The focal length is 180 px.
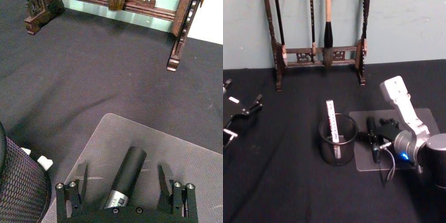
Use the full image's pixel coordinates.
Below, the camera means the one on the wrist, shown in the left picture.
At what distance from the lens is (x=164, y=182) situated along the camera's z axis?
0.147 m

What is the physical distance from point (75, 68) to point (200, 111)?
0.182 meters

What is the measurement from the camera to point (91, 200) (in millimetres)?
168

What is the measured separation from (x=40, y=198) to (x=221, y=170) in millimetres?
173

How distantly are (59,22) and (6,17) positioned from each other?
107 mm

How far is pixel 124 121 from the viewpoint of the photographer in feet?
0.713

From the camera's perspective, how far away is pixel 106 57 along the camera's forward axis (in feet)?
0.942

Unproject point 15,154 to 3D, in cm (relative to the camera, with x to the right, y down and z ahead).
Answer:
(-6.3, 2.8, 12.1)

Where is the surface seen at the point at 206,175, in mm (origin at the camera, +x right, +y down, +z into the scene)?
(95, 63, 179)

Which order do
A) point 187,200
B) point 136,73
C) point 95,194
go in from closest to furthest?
point 187,200 < point 95,194 < point 136,73

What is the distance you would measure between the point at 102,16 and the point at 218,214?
35.9 cm

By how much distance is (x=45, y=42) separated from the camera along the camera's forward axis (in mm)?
311

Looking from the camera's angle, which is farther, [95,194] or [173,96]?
[173,96]

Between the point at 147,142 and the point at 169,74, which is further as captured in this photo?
the point at 169,74

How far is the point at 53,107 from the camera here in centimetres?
23.3

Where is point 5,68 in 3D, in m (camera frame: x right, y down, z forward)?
(-0.159, -0.064, 0.275)

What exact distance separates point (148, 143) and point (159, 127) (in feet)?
0.085

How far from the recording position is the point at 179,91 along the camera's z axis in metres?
0.244

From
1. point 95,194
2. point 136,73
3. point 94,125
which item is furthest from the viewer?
point 136,73

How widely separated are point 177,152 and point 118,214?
11.7 cm

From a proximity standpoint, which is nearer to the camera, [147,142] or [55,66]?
[147,142]

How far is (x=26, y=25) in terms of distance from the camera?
31.5 centimetres

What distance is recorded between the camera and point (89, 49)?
298mm
